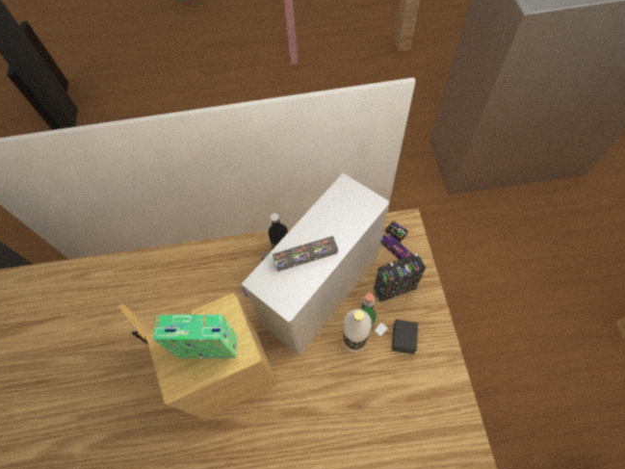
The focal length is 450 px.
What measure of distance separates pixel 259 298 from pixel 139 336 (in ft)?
1.55

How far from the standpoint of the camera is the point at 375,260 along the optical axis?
1.80m

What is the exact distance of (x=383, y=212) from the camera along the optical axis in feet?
4.75

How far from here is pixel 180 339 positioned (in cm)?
106.2

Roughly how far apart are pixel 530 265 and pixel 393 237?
4.166ft

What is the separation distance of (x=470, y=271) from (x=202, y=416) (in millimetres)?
1772

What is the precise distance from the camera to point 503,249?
8.884ft

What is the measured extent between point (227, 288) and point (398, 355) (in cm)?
70.1

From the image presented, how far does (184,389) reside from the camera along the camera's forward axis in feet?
3.97

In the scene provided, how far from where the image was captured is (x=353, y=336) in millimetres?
1461

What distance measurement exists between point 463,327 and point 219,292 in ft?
4.70

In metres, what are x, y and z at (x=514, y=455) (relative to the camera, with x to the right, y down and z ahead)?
(0.971, 1.061, 2.215)

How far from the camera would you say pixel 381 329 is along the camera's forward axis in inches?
65.75

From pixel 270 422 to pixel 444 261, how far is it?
5.069ft

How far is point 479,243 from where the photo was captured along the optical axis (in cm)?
273.4

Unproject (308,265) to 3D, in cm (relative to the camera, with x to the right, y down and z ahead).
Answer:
(-1.2, 9.3, 134.6)

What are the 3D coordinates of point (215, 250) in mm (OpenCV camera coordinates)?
(-408, 69, 1862)

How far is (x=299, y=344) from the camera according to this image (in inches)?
60.38
